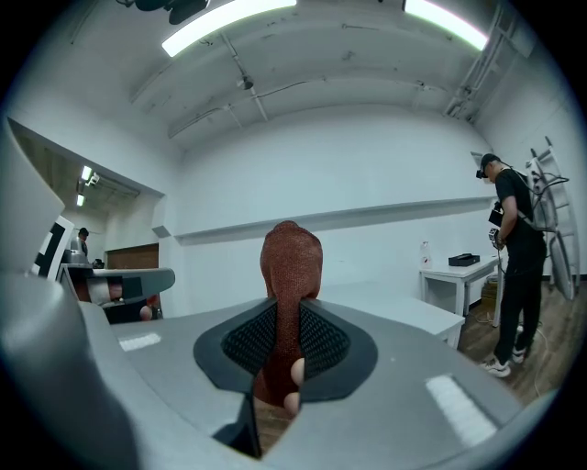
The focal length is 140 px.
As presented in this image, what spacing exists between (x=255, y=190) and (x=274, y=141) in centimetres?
67.7

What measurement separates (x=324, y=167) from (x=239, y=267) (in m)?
1.431

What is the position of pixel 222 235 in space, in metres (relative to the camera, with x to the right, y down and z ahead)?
(-0.869, 0.050, 1.599)

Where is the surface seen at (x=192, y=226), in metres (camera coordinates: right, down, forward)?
(-1.312, -0.066, 1.572)

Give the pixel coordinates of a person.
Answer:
[518,258]

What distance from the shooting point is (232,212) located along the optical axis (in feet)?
4.827

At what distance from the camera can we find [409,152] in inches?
46.58

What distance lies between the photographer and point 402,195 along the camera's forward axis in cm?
115.1

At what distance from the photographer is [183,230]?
1594 millimetres

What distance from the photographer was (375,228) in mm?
1288

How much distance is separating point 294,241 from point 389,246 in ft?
4.902

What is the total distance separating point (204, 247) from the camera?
163.0cm

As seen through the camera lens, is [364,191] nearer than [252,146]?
Yes

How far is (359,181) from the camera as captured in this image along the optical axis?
1255 millimetres

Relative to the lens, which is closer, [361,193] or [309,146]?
[361,193]

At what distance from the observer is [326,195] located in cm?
129.8

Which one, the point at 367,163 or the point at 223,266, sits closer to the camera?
the point at 367,163

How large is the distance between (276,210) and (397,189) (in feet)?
4.104

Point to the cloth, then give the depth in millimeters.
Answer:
[291,267], 107 millimeters
